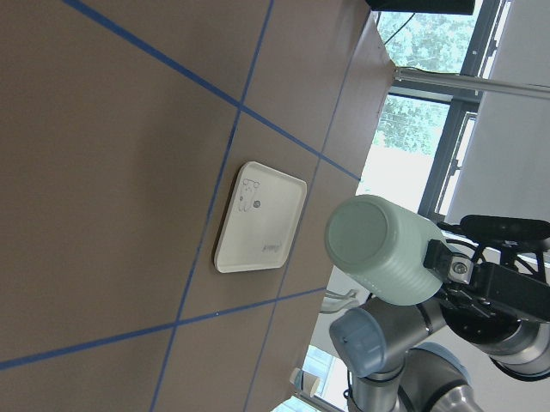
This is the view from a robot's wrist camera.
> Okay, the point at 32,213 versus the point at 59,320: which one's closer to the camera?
point at 32,213
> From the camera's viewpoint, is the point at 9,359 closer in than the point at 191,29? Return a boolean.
True
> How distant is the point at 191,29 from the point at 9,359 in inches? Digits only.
18.3
